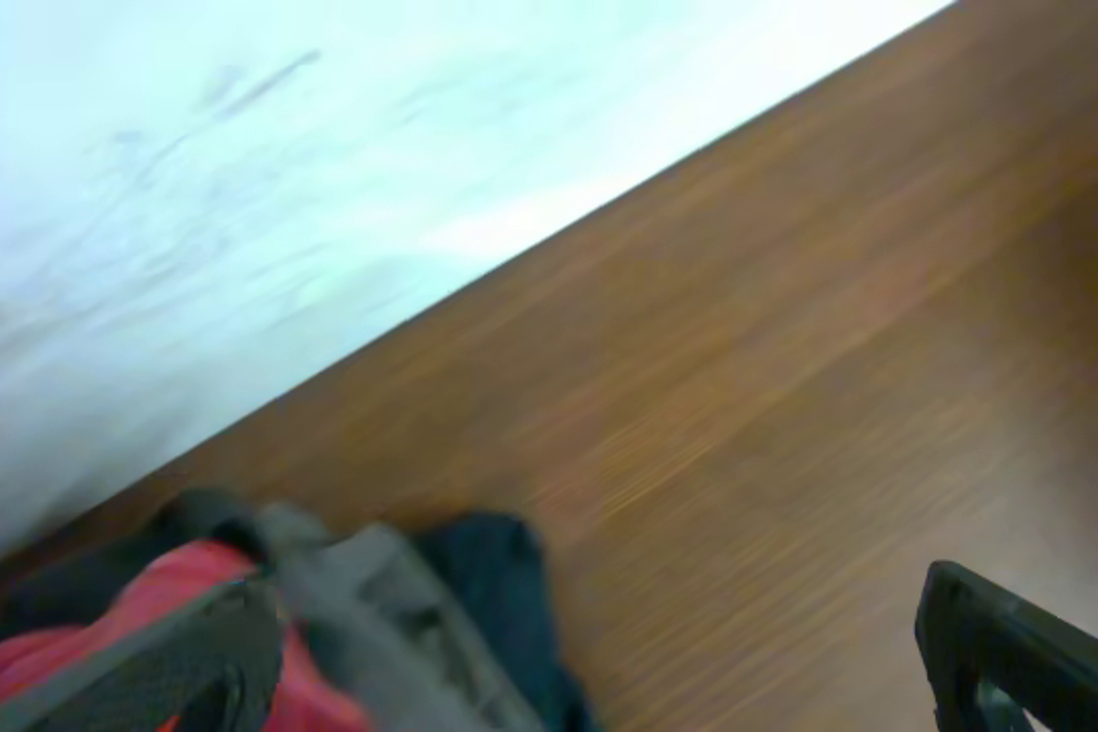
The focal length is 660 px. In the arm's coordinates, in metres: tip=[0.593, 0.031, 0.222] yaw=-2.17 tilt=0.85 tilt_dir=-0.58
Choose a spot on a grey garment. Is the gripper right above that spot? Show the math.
Grey garment: pixel (385, 608)
Where the gripper would land: (610, 626)
Gap right in the picture ≈ -0.083 m
Gap up in the picture ≈ 0.004 m
Picture right, in the arm's axes = (cos(yaw), sin(yaw)) = (cos(-2.17), sin(-2.17)) = (-0.564, -0.826)
Picture up, in the arm's axes = (-sin(yaw), cos(yaw)) = (0.826, -0.564)
Move = gap right × picture right + gap up × picture up = -0.083 × (-0.564, -0.826) + 0.004 × (0.826, -0.564) = (0.050, 0.066) m
New position = tip + move = (0.593, 0.031) + (0.050, 0.066) = (0.643, 0.097) m
Length of the move = √(0.050² + 0.066²) = 0.083 m
Lined up (within 0.02 m)? 0.083 ≥ 0.02, so no
